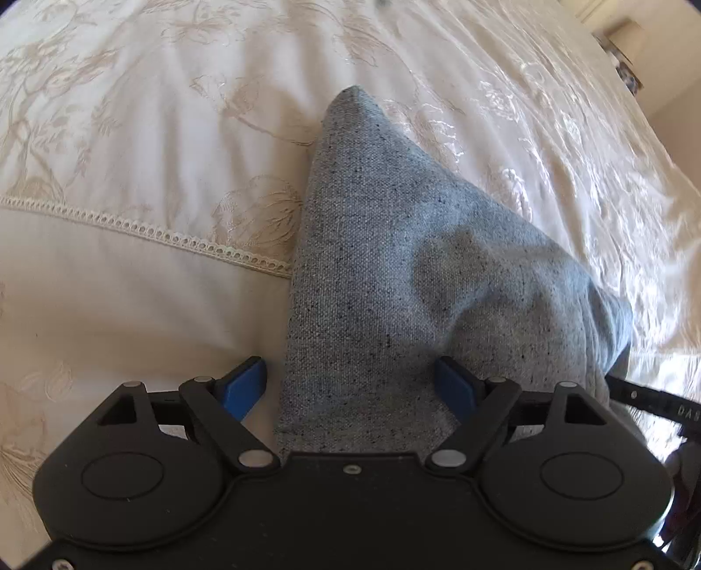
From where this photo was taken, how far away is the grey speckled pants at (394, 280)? 13.7cm
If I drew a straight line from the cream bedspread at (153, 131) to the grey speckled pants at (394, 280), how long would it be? 15.3cm
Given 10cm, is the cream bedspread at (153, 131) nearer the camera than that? no
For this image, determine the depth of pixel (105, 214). 12.1cm
